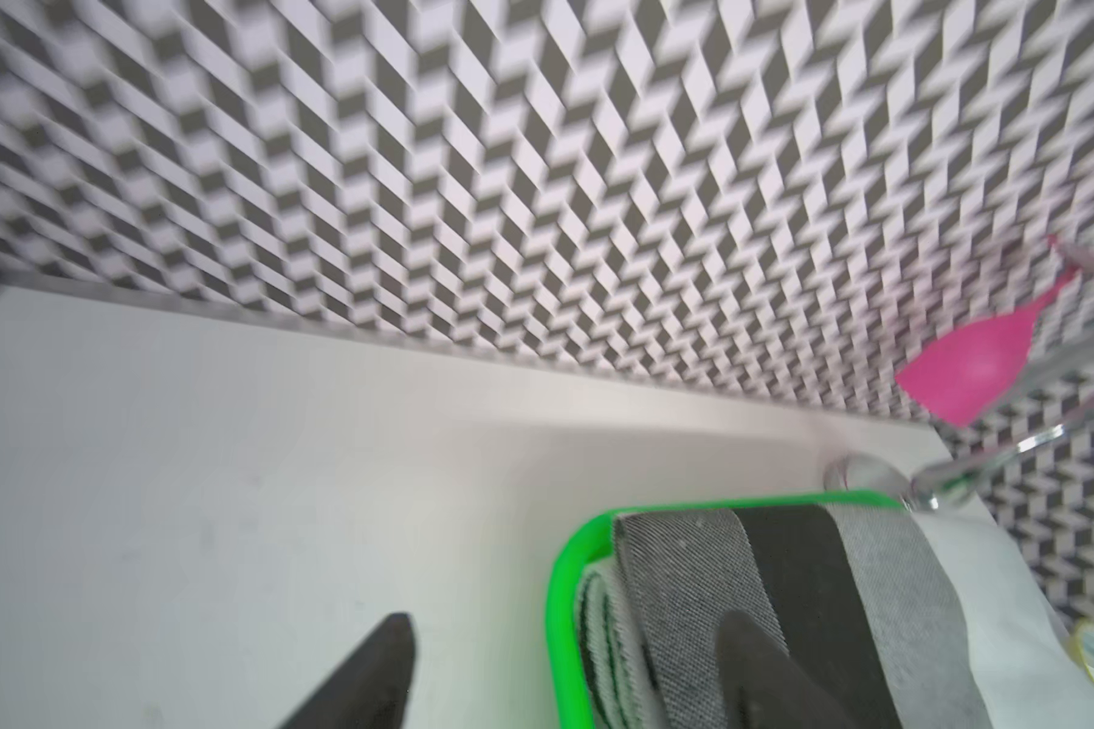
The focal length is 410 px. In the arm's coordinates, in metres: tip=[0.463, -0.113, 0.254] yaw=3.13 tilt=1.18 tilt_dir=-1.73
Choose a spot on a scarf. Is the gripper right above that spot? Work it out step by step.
Scarf: pixel (810, 598)
Spot straight below the gripper: (411, 689)
Offset right in the picture ≈ 0.222 m
Offset up in the picture ≈ 0.038 m
Picture right, in the arm's axes = (cos(yaw), sin(yaw)) = (cos(3.13), sin(3.13)) = (-1.000, 0.012)
Picture up, in the arm's axes = (-sin(yaw), cos(yaw)) = (-0.012, -1.000)
Move = offset right × picture right + offset up × picture up = 0.222 × (-1.000, 0.012) + 0.038 × (-0.012, -1.000) = (-0.222, -0.035) m
Target = tip + move = (0.463, -0.113) + (-0.222, -0.035) = (0.241, -0.148) m
Length of the move = √((-0.222)² + (-0.035)²) = 0.225 m
Lined up (within 0.02 m)? 0.225 ≥ 0.02, so no
